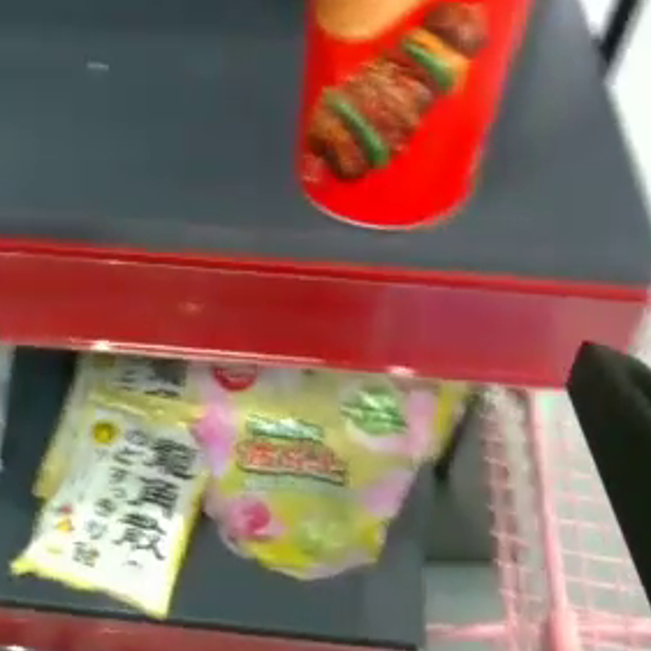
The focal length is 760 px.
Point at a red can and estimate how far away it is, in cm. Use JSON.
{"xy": [413, 33], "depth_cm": 20.4}
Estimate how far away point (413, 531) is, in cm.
64.8
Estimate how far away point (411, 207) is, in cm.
24.9
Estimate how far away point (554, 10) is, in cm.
33.8
